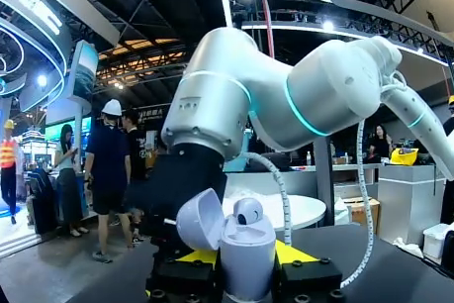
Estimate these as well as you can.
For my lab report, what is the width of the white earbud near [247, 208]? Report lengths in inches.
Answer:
0.6in
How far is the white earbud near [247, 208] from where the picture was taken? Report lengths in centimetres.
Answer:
10.1cm
